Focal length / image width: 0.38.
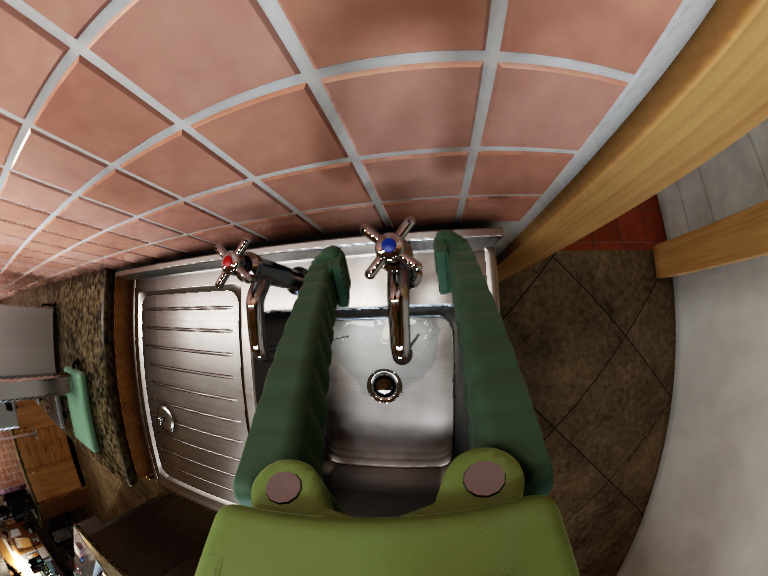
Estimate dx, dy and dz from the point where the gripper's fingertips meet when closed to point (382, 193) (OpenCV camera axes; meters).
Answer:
(-0.007, -0.080, 0.064)

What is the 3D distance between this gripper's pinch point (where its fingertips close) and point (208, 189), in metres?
0.199

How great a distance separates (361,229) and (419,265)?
2.56 inches

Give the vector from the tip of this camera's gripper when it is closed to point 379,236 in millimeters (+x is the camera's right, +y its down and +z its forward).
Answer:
(-10, -28, 35)

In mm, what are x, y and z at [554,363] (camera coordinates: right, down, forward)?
(808, 358, 1183)

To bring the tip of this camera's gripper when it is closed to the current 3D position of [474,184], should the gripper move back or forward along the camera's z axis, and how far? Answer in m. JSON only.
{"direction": "forward", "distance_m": 0.041}

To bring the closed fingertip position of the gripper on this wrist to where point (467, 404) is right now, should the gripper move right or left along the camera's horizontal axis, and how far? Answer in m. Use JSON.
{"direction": "right", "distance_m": 0.025}

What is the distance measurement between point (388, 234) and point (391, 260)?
0.024 meters

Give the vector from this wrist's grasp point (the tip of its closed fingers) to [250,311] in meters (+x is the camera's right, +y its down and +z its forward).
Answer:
(-0.169, 0.049, 0.096)

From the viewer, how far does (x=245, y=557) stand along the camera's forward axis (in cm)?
3.1

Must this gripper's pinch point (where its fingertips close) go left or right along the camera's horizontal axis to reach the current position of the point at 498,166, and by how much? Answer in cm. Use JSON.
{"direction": "right", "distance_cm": 9.8}

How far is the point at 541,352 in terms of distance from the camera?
47.26 inches

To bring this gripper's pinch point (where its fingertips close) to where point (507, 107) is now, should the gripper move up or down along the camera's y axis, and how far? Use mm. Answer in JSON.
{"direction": "up", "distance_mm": 98}

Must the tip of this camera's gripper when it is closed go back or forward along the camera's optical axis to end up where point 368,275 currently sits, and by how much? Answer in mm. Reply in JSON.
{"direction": "forward", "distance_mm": 32}

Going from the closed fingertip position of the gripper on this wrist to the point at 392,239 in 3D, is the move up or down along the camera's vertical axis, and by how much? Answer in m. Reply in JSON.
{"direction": "up", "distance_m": 0.024}

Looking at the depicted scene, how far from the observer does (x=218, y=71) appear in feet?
0.353

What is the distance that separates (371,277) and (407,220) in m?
0.063

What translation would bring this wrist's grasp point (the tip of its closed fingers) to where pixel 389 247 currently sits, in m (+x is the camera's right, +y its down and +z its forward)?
(-0.001, -0.016, 0.026)

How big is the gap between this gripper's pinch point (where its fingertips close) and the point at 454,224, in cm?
22.8

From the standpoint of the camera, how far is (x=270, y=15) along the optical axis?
0.083m
